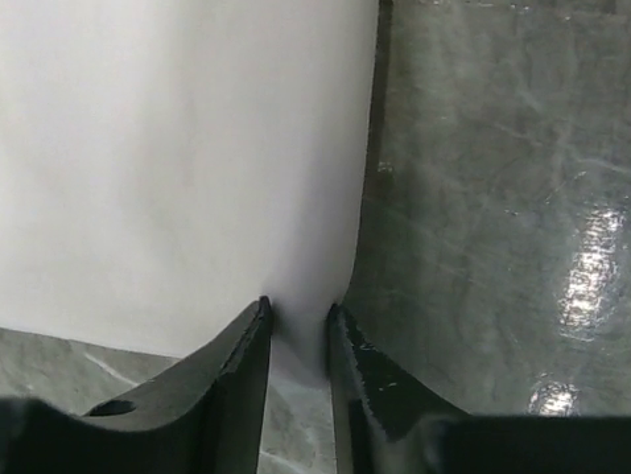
which nearer the spot at (x=263, y=296) or the spot at (x=507, y=17) ... The spot at (x=507, y=17).
the spot at (x=357, y=62)–the spot at (x=415, y=71) distance ... 1.5 centimeters.
3D dist the spot at (x=358, y=103) to the spot at (x=486, y=66) ... 3.3 centimeters.
distance from the spot at (x=507, y=17) to the spot at (x=267, y=343) ... 10.4 centimeters.
the spot at (x=267, y=343) depth from viewpoint ... 14.1 centimeters.
